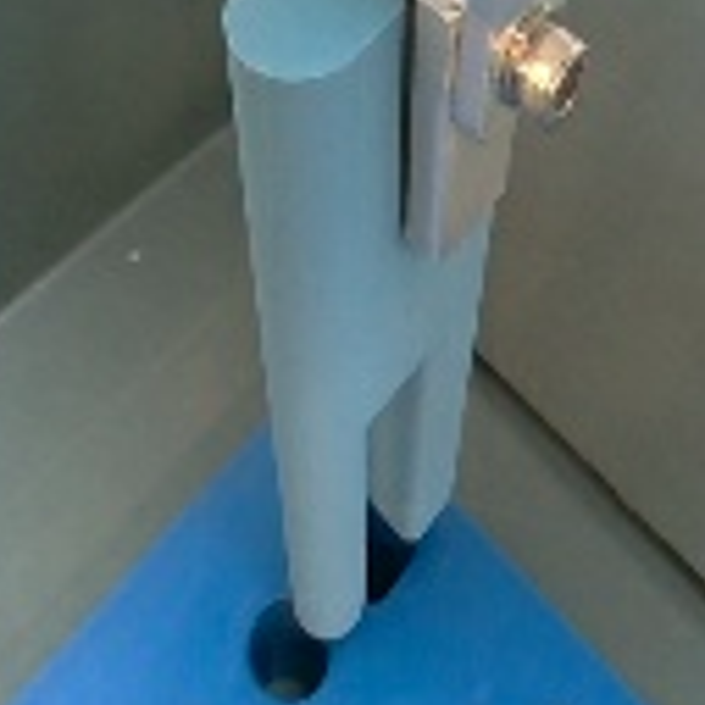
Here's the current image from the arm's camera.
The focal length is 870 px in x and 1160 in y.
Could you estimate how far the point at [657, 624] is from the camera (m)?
about 0.304 meters
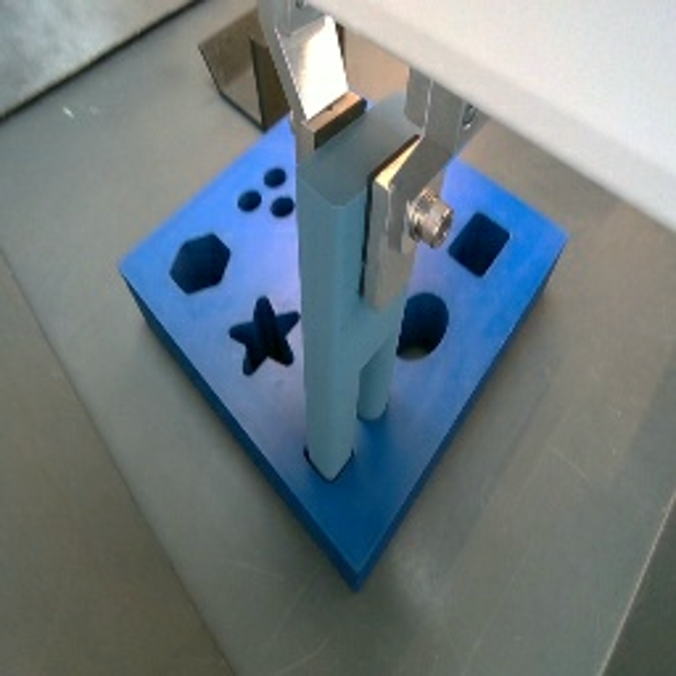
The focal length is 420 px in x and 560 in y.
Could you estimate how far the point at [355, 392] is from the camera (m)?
about 0.192 meters
